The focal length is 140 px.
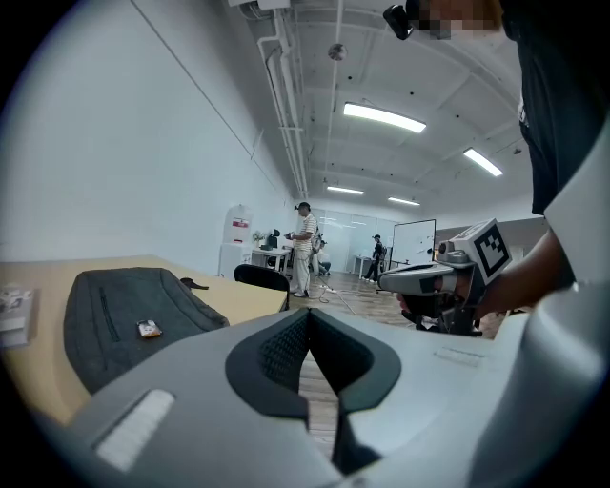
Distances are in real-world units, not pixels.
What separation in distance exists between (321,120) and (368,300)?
3.699 metres

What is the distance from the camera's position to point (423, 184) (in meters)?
3.630

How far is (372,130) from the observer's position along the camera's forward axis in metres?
2.327

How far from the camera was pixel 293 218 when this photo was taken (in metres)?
4.686

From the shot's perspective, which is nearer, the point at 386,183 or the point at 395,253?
the point at 395,253

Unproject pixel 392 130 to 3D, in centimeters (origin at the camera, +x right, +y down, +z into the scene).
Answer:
(170.3, -218.3, 216.8)

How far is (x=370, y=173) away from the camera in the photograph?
3850 millimetres

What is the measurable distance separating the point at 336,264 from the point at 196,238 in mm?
3846

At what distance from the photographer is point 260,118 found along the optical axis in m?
1.722

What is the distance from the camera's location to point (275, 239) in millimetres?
3113

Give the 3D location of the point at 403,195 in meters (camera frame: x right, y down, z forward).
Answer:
(3.240, -1.490, 4.126)

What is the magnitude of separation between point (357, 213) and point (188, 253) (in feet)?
14.072

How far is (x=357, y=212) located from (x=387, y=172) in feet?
4.829

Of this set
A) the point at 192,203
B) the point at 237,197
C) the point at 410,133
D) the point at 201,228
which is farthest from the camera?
the point at 410,133

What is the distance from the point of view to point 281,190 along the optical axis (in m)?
3.367

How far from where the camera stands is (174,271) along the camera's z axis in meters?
0.578

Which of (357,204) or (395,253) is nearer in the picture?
(395,253)
